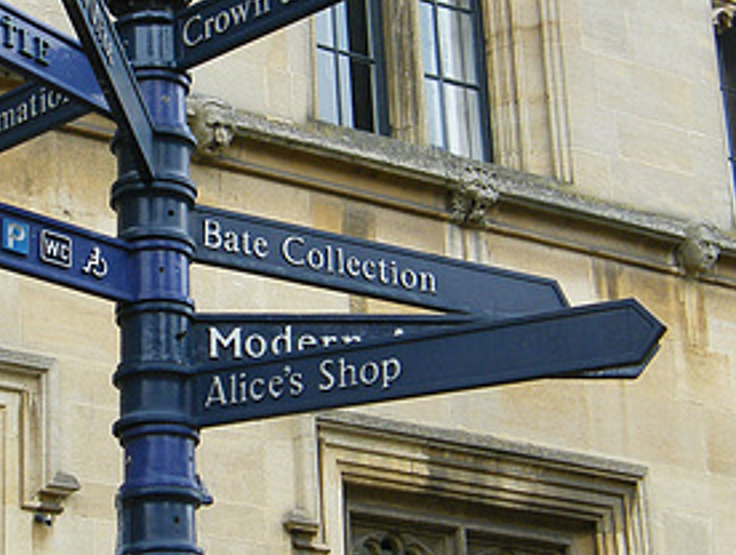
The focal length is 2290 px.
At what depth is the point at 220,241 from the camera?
6815 mm

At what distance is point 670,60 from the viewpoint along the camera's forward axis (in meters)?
14.3

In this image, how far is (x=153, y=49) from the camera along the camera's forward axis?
21.7ft

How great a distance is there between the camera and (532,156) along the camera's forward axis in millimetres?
13567

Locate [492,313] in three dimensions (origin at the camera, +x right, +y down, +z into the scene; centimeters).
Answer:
(38, 11, 706)

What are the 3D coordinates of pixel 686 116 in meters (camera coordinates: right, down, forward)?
(1.94, -0.99, 14.18)

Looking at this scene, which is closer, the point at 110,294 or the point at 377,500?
the point at 110,294

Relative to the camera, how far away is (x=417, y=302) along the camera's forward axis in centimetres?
698

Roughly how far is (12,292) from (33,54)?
462 centimetres

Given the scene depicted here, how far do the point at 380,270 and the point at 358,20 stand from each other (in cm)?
681

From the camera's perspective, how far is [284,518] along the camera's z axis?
1127 cm

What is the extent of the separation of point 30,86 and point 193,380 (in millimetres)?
1071

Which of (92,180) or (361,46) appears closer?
(92,180)

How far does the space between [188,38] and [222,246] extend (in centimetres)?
63

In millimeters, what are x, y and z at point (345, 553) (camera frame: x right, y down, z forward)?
(-117, 1395, 11690)

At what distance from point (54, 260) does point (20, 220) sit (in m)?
0.15

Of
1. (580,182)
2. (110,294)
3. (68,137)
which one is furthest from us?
(580,182)

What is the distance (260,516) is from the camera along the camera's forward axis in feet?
36.8

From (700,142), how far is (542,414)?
2465 millimetres

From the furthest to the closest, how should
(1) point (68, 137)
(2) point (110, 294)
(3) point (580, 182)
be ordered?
(3) point (580, 182)
(1) point (68, 137)
(2) point (110, 294)

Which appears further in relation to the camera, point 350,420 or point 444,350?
point 350,420

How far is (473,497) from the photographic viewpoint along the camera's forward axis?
481 inches

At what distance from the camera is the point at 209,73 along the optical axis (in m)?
12.1
